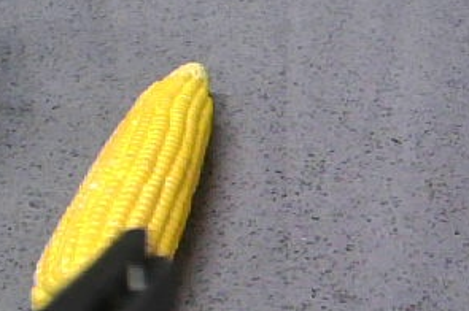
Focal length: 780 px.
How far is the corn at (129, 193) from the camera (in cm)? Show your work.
True size ≈ 4.9 cm
Opposite edges: (89, 170), (184, 225)
Apparent size = sqrt((184 - 89)^2 + (225 - 170)^2) = 110 px
Distance = focal length * true size / apparent size = 780 * 4.9 / 110 = 34.7 cm
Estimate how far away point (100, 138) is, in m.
0.44
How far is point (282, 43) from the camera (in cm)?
53.3
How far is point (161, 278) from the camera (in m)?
0.10
